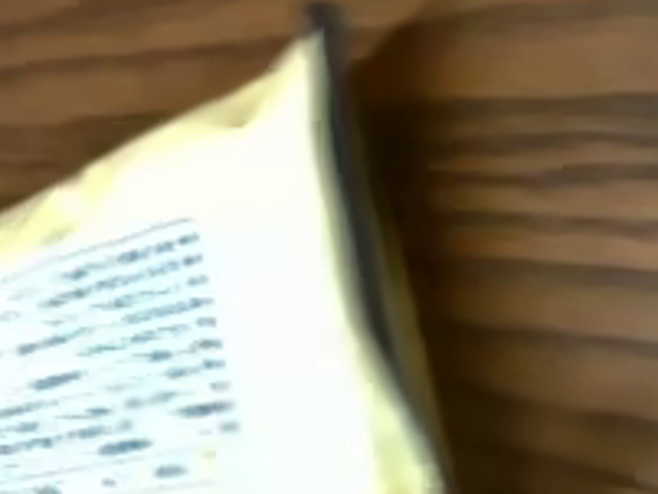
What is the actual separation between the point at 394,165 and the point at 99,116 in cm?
6.8

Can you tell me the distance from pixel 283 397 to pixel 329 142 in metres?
0.04

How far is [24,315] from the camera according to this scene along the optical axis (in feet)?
0.61

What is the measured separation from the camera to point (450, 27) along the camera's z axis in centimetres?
15.0

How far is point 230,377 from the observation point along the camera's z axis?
156mm

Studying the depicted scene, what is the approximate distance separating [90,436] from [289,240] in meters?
0.06

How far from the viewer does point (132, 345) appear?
0.556ft

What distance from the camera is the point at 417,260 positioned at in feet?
0.51

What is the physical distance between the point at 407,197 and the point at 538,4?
0.03 metres

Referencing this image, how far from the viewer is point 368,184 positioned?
0.527ft

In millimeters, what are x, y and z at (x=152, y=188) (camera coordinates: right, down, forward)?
(-26, -9, 164)

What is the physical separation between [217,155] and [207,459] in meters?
0.05

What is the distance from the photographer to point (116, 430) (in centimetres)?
17.4

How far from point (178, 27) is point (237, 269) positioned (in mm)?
52

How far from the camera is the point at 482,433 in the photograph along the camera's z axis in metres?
0.15

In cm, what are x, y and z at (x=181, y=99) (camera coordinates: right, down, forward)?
(-2.5, -2.5, 18.6)

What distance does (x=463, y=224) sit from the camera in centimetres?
15.0

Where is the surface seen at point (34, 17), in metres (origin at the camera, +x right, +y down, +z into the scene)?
(-0.055, -0.043, 0.211)
